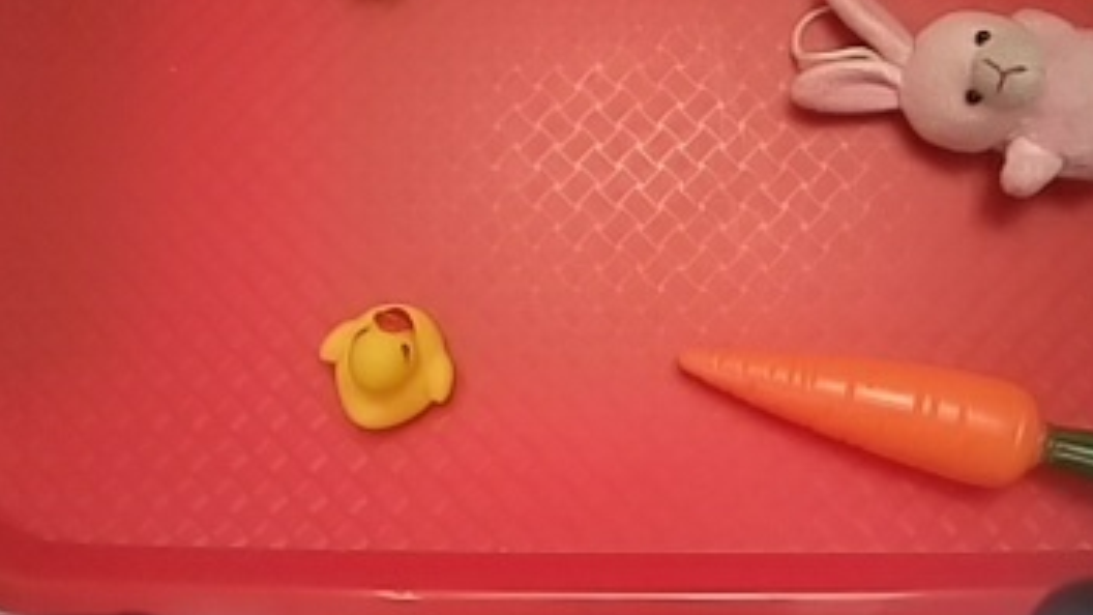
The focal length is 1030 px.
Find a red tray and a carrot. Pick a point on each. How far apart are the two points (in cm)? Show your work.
Red tray: pixel (178, 330), depth ≈ 30.2 cm
Carrot: pixel (905, 417), depth ≈ 27.0 cm
Offset in the image plane ≈ 20.7 cm
Depth offset = 30.2 - 27.0 = 3.2 cm
Total distance = √(offset in the image plane² + depth offset²) = √(20.7² + 3.2²) = 20.9 cm
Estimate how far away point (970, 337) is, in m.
0.293
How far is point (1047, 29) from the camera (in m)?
0.274
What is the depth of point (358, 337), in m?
0.285
